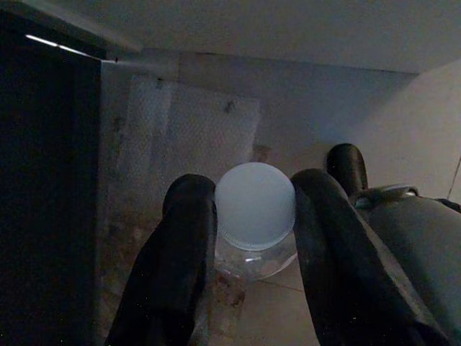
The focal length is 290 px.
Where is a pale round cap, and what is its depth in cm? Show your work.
Location: (256, 205)
Opposite edges: (255, 162), (255, 250)
Size in pixels = 250 − 162 = 88 px
True size ≈ 2.9 cm
Distance from the camera = focal length × true size ÷ size in pixels = 290 × 2.9 ÷ 88 = 9.6 cm
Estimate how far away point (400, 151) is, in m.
0.581
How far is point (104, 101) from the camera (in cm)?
71.5
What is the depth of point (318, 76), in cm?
59.0
